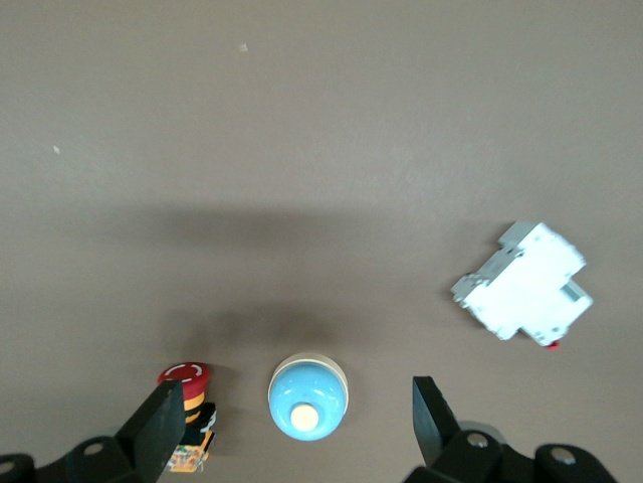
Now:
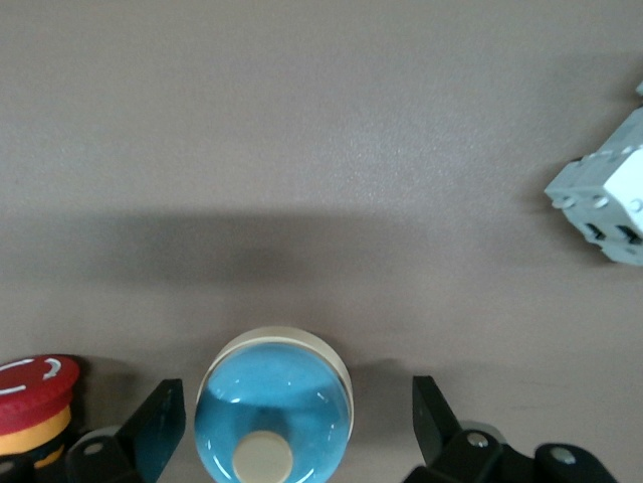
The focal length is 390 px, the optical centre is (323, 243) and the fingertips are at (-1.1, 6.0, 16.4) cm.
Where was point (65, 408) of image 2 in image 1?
[204, 390]
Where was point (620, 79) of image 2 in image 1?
[489, 234]
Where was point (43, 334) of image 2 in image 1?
[188, 352]
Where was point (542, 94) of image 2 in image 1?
[449, 240]
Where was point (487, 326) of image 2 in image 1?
[419, 356]
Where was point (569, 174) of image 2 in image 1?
[461, 283]
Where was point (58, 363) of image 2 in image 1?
[199, 368]
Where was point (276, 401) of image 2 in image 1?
[310, 391]
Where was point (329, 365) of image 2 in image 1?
[335, 374]
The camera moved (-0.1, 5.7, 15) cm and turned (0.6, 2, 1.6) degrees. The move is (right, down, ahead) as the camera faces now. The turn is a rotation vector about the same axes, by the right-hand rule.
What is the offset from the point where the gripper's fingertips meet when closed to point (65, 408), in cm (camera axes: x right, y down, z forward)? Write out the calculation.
Match in image 1: (204, 390)
Lens distortion: small
With the camera's turn undone = (204, 390) rotated by (-0.6, -2, -1.6) degrees = (193, 400)
Parallax in x = 193 - 65 = 128 px
Pixels from centre = 193 - 323 = -130 px
Depth = (focal length * move right - pixels from centre * move ahead) / parallax = (390 * (-0.1) - (-130) * 15) / 128 = (-39 - (-1950)) / 128 = 1911 / 128 = 14.9 cm
Right of the camera: about -10.0 cm
Down from the camera: about 6.4 cm
From the fingertips = (right, down, depth) - fingertips = (-10.0, 6.4, 14.9) - (-1.1, 6.0, 16.4) = (-8.9, 0.4, -1.5) cm
Between the fingers? no
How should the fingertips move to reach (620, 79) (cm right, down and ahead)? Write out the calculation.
Match in image 1: (489, 234)
Lens distortion: small
With the camera's turn undone = (489, 234) rotated by (-0.6, -2, -1.6) degrees = (473, 234)
Parallax in y = 234 - 79 = 155 px
Pixels from centre = 234 - 243 = -9 px
Depth = (focal length * move down - pixels from centre * move ahead) / parallax = (390 * 5.7 - (-9) * 15) / 155 = (2223 - (-135)) / 155 = 2358 / 155 = 15.2 cm
Right of the camera = (x - centre x) * depth / focal length = (620 - 323) * 15.2 / 390 = 11.6 cm
Down from the camera = (y - centre y) * depth / focal length = (79 - 243) * 15.2 / 390 = -6.4 cm
From the fingertips = (right, down, depth) - fingertips = (11.6, -6.4, 15.2) - (-1.1, 6.0, 16.4) = (12.7, -12.4, -1.2) cm
Between the fingers? no
